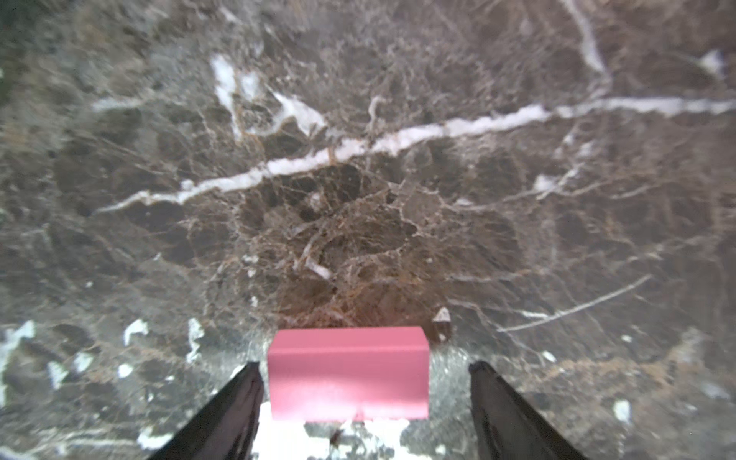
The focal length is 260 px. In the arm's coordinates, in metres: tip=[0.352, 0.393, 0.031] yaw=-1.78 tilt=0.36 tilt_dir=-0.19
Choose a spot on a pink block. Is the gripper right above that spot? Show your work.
Pink block: at (341, 374)
Where the gripper would land: (367, 376)
Offset right in the picture ≈ -0.009 m
Offset up in the picture ≈ 0.001 m
Picture right, in the arm's axes = (cos(yaw), sin(yaw)) = (cos(-1.78), sin(-1.78)) = (-0.208, -0.978)
Picture up, in the arm's axes = (-sin(yaw), cos(yaw)) = (0.978, -0.208)
Move = offset right × picture right + offset up × picture up = -0.009 × (-0.208, -0.978) + 0.001 × (0.978, -0.208) = (0.003, 0.009) m
Goal = tip + move = (0.352, 0.393) + (0.003, 0.009) = (0.355, 0.402) m
Distance to move = √(0.003² + 0.009²) = 0.009 m
Lined up (within 0.02 m)? 0.009 < 0.02, so yes
